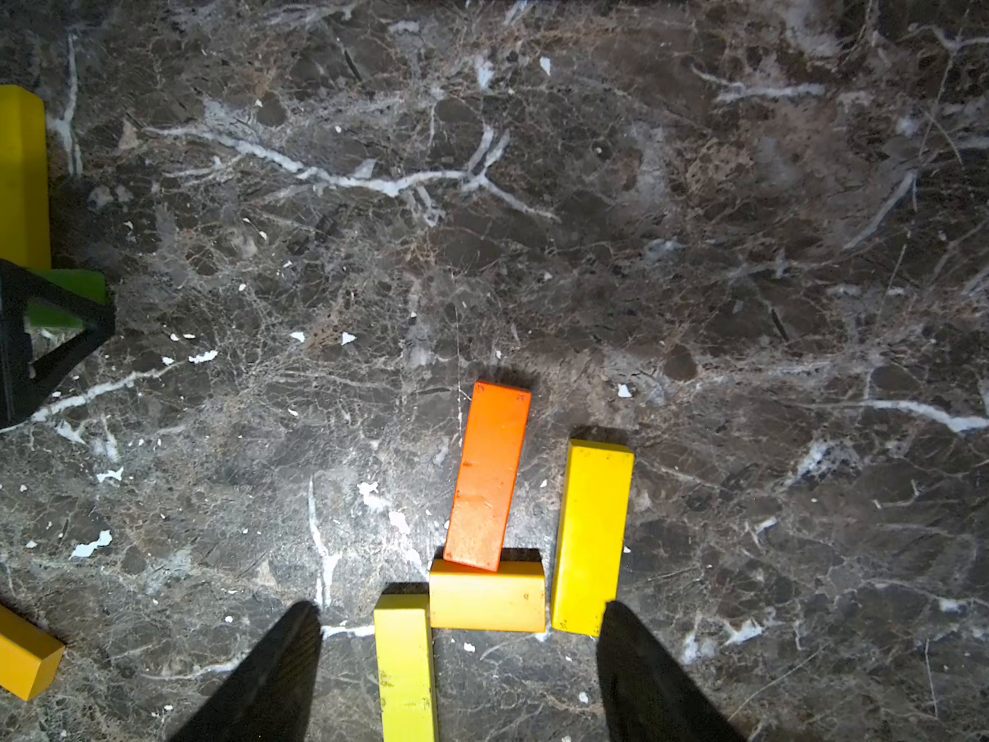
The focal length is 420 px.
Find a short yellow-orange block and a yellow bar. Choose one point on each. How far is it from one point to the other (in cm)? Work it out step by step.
Short yellow-orange block: pixel (487, 601), depth ~ 21.6 cm
Yellow bar: pixel (598, 477), depth ~ 20.6 cm
Difference across the image ~ 8.2 cm
Depth difference = 21.6 - 20.6 = 1.0 cm
Distance = sqrt(difference across the image**2 + depth difference**2) = sqrt(8.2**2 + 1.0**2) = 8.3 cm
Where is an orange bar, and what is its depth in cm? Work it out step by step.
Position in the image: (499, 408)
Opposite edges: (470, 565), (503, 387)
Apparent size = sqrt((503 - 470)**2 + (565 - 387)**2) = 181 px
Physical size ~ 8.8 cm
Distance = focal length * physical size / apparent size = 420 * 8.8 / 181 = 20.4 cm
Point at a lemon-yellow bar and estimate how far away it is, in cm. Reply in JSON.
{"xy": [5, 109], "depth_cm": 22.2}
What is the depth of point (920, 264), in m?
0.197
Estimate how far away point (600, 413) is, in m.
0.218
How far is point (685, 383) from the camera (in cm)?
21.2
